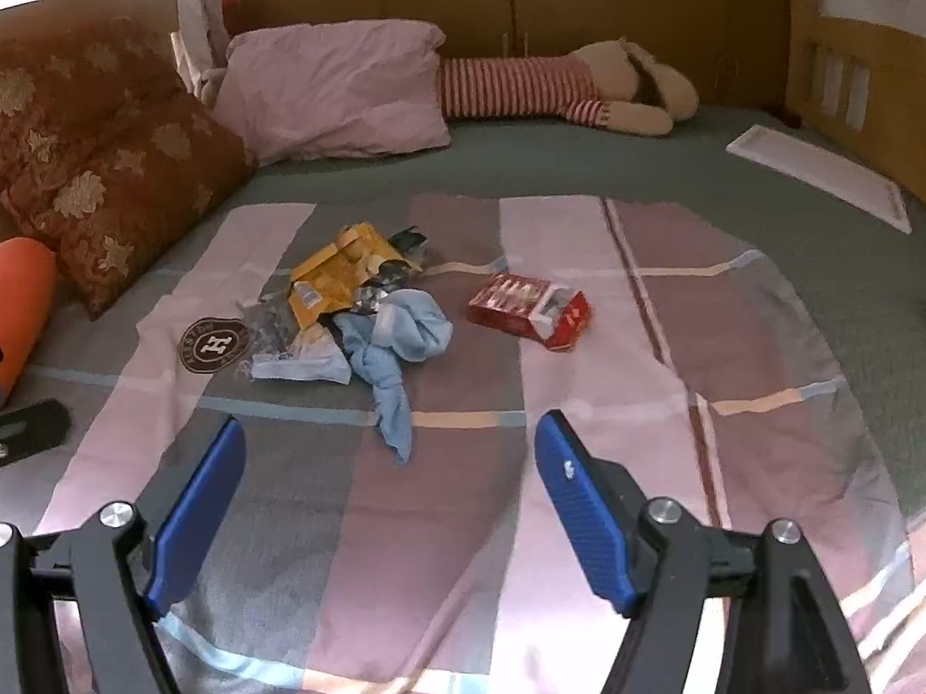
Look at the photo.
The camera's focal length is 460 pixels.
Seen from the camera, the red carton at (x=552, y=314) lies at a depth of 38.3 centimeters.
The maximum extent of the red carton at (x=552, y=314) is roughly 10.4 centimeters.
